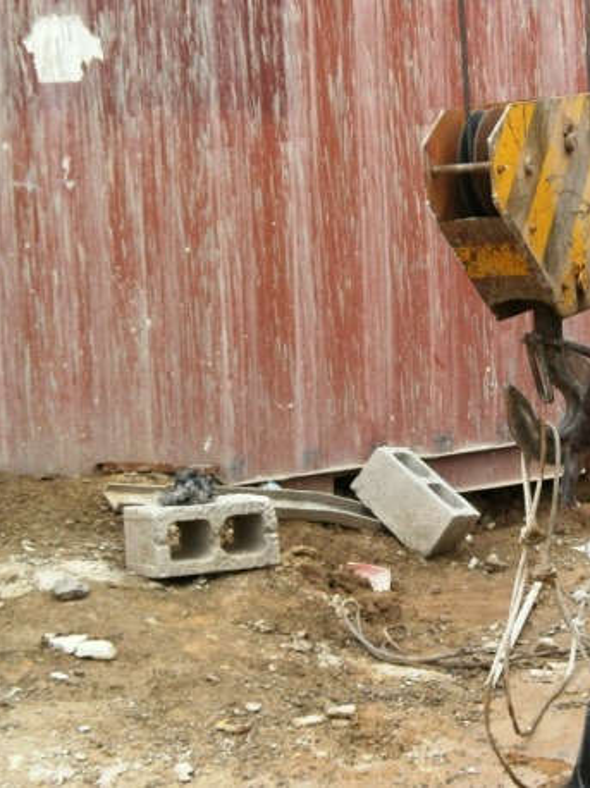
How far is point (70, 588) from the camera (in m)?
6.82
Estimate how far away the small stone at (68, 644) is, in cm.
645.7
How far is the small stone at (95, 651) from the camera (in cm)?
642.6
